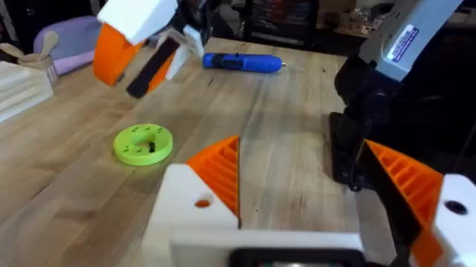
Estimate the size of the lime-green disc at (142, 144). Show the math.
Actual span ≈ 8.7 cm
Edges: (113, 144), (172, 144)
Span in pixels = 172 − 113 = 59 px
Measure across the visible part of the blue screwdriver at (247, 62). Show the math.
Actual span ≈ 21.7 cm
Edges: (202, 61), (285, 64)
Span in pixels = √((285 − 202)² + (64 − 61)²) = 83 px
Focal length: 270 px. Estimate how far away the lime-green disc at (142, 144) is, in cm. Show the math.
Distance = focal length × actual span ÷ span in pixels = 270 × 8.7 ÷ 59 = 39.8 cm
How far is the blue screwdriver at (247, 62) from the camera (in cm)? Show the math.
Distance = focal length × actual span ÷ span in pixels = 270 × 21.7 ÷ 83 = 70.6 cm
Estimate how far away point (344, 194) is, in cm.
38.8
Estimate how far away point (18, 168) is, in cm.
38.4
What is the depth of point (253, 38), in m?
1.826
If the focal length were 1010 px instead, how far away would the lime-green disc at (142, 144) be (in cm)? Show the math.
Distance = focal length × actual span ÷ span in pixels = 1010 × 8.7 ÷ 59 = 148.9 cm
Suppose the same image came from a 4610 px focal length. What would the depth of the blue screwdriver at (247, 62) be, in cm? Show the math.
Distance = focal length × actual span ÷ span in pixels = 4610 × 21.7 ÷ 83 = 1205.3 cm
